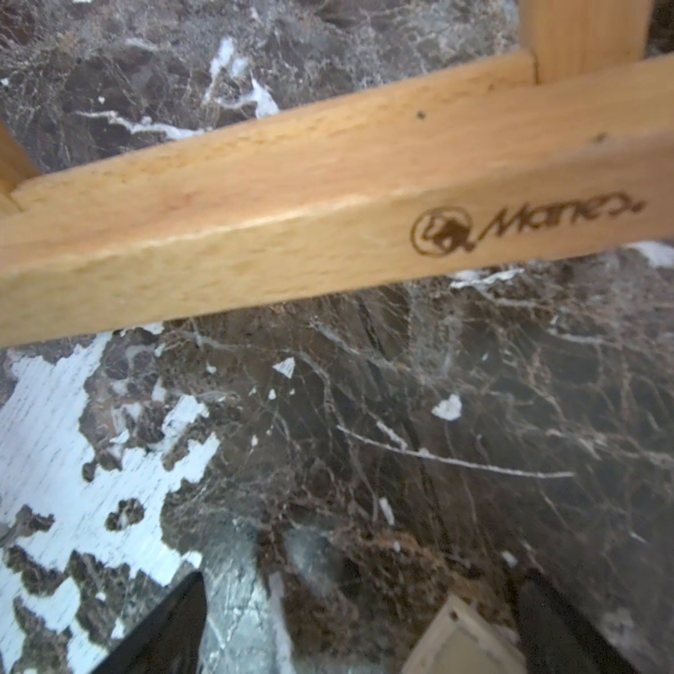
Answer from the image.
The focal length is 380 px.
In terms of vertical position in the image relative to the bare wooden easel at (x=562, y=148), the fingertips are further down.
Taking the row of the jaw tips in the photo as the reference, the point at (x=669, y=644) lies below it.
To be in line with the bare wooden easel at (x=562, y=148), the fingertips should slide 1 inch right.
